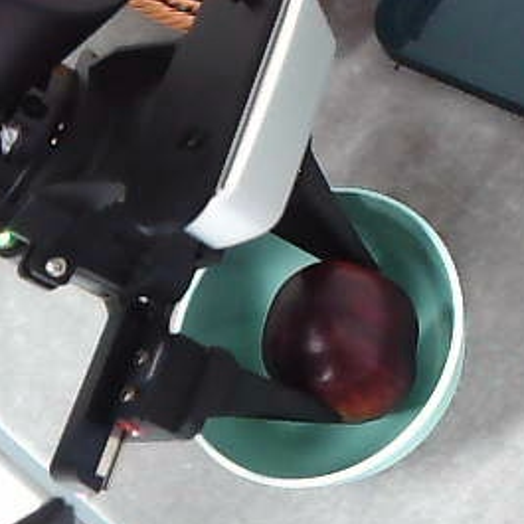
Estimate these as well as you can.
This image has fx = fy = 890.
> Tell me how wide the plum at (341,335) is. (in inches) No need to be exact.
2in
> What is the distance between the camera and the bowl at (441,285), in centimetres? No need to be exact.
33cm
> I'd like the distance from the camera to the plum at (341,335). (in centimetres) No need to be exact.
31cm
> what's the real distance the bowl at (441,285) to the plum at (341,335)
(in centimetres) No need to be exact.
5cm
